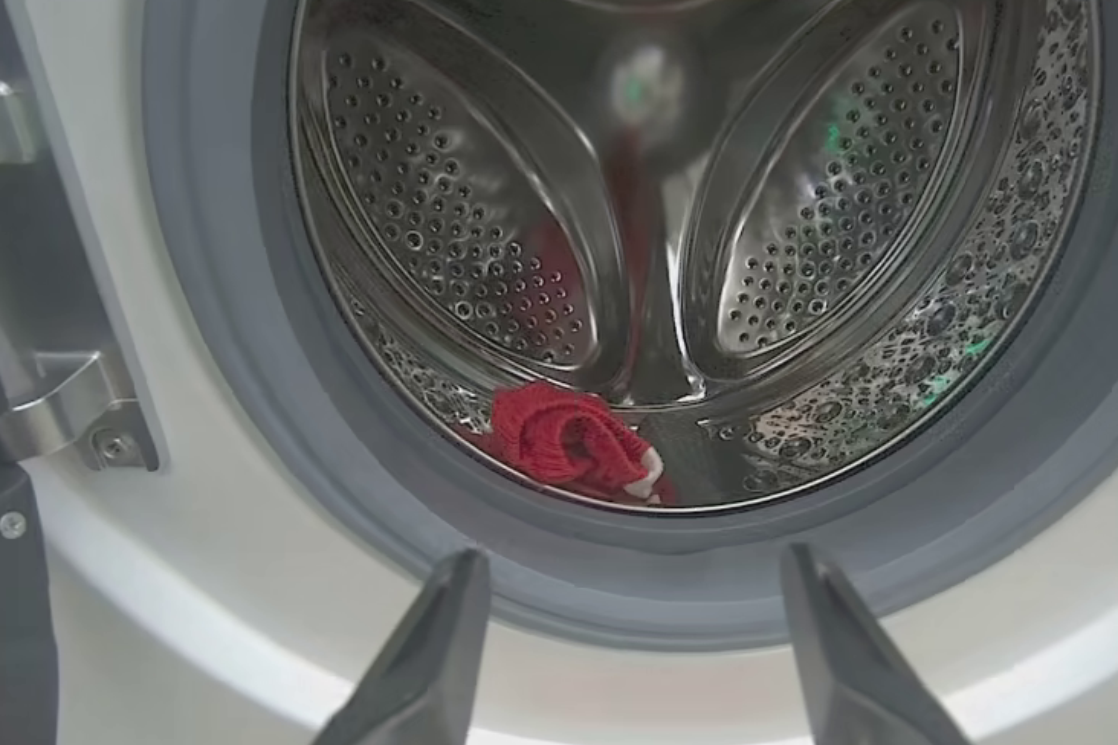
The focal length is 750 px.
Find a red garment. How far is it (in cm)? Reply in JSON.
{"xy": [558, 440], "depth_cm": 33.3}
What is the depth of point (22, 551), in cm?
18.6
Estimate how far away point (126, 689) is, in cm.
26.5
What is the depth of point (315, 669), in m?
0.290
